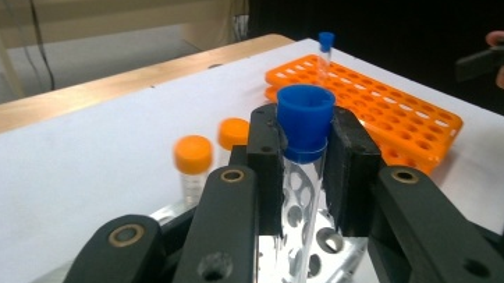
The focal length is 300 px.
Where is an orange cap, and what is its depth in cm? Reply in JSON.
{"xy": [194, 149], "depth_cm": 16.0}
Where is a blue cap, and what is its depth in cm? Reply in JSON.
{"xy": [302, 135], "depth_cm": 9.5}
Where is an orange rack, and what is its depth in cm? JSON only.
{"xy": [412, 128], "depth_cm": 35.7}
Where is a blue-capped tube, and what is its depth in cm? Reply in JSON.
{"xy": [302, 115], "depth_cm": 9.2}
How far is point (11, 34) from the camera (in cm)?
123.7
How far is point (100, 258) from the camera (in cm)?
5.2
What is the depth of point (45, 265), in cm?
22.6
